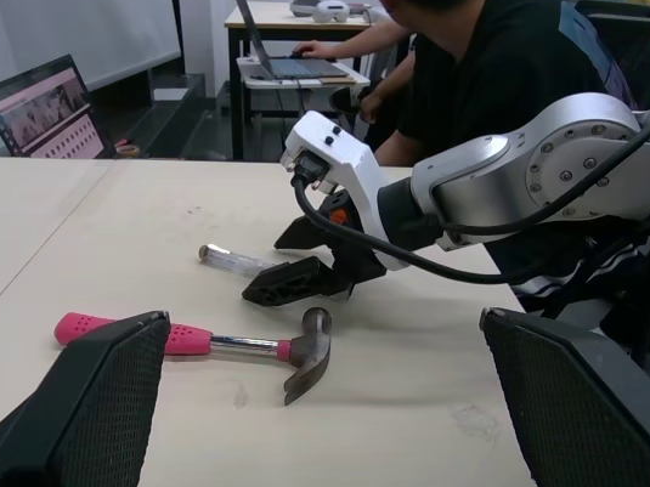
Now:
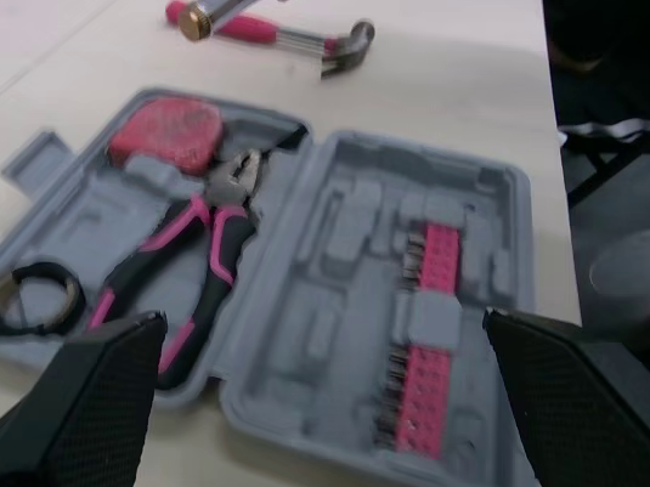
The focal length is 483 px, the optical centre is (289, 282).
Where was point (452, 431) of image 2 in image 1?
out of view
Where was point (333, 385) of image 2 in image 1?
out of view
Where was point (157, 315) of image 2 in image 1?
on the gripper
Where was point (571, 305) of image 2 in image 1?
out of view
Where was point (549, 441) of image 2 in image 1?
on the gripper
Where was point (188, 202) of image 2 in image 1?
out of view
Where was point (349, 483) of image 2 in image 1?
out of view
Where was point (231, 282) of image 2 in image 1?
out of view
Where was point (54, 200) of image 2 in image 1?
out of view
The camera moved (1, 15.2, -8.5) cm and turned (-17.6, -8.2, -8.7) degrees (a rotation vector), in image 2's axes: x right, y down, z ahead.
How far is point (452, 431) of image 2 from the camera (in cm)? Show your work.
Match in image 1: out of view, so can't triangulate
Estimated depth: about 18.7 cm
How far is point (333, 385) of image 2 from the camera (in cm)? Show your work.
Match in image 1: out of view, so can't triangulate
Estimated depth: about 19.6 cm
